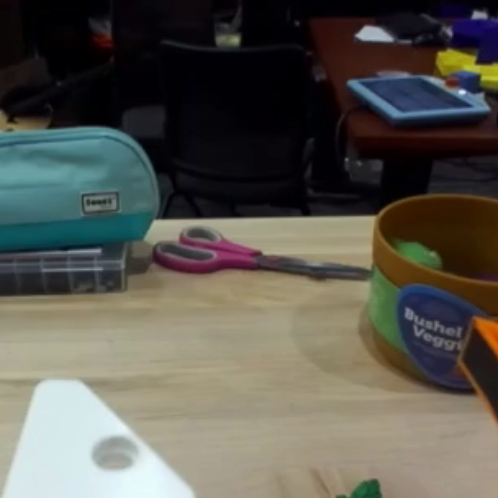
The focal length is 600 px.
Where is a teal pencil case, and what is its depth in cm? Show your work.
Location: (4, 190)
Edges: (14, 131), (22, 249)
Size in pixels = sqrt((22 - 14)^2 + (249 - 131)^2) = 118 px
Real size ≈ 10.5 cm
Depth = focal length * real size / size in pixels = 600 * 10.5 / 118 = 53.4 cm
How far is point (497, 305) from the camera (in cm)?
37.5
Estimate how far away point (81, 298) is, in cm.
54.0
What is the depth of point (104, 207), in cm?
54.8
